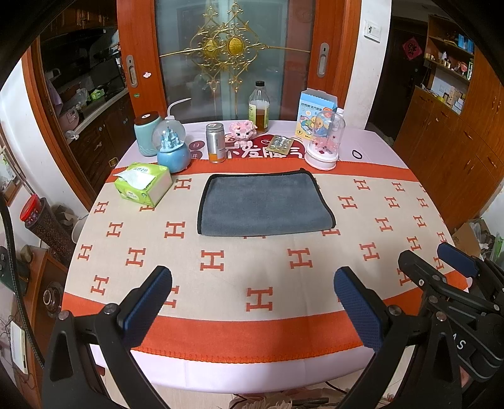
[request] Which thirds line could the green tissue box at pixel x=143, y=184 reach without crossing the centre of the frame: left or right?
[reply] left
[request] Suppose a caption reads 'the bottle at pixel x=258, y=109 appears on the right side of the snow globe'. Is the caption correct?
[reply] yes
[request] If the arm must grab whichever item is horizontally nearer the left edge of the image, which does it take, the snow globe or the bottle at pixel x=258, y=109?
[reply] the snow globe
